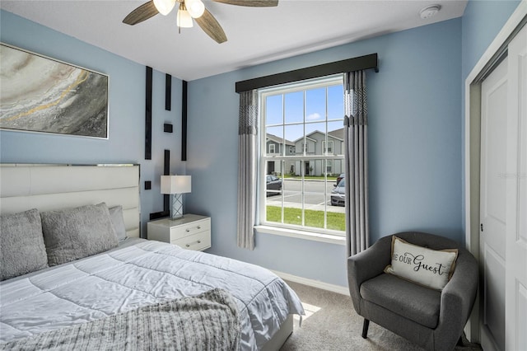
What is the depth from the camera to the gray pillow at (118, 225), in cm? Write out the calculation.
Edge pixels: (114, 206), (123, 240)
Actual size across the view ≈ 38.5 cm
Apparent size = √((123 - 114)² + (240 - 206)²) = 35 px
Focal length ≈ 250 px
Depth = focal length × actual size / apparent size = 250 × 38.5 / 35 = 275.0 cm
